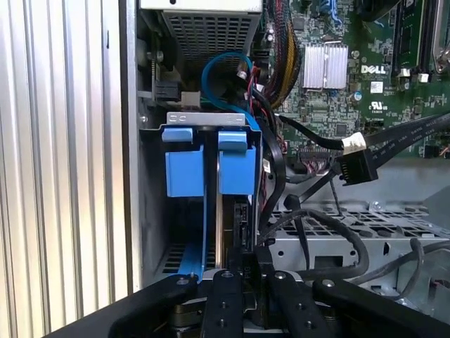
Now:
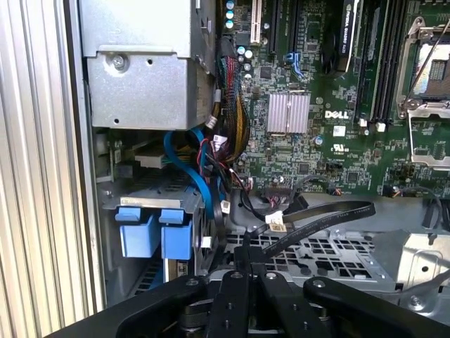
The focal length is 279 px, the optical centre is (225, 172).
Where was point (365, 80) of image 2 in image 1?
[403, 29]
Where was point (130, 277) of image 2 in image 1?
[158, 248]
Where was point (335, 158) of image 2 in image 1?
[373, 118]
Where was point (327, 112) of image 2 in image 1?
[363, 67]
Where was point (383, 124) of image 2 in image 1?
[426, 75]
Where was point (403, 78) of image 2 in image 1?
[439, 29]
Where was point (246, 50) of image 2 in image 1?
out of view
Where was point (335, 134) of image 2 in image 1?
[372, 91]
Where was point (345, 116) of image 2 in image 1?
[382, 71]
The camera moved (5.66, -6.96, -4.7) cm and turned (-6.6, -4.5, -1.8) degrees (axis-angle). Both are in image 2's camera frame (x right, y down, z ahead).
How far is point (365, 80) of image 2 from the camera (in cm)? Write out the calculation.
In image 1: (403, 29)
Lens distortion: small
With the camera's turn undone = (403, 29) rotated by (6.6, 4.5, 1.8) degrees = (456, -18)
Disparity in y = -18 − 80 = -98 px
Pixels from centre = -18 − 172 = -190 px
Depth = (focal length × move down − pixels from centre × move ahead) / disparity = (279 × (-6.96) − (-190) × (-4.7)) / (-98) = (-1941.84 − 893) / (-98) = -2834.84 / (-98) = 28.9 cm
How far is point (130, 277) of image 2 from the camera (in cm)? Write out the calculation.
In image 1: (158, 248)
Lens distortion: small
With the camera's turn undone = (158, 248) rotated by (6.6, 4.5, 1.8) degrees = (180, 212)
Disparity in y = 212 − 277 = -65 px
Pixels from centre = 212 − 172 = 40 px
Depth = (focal length × move down − pixels from centre × move ahead) / disparity = (279 × (-6.96) − 40 × (-4.7)) / (-65) = (-1941.84 − (-188)) / (-65) = -1753.84 / (-65) = 27.0 cm
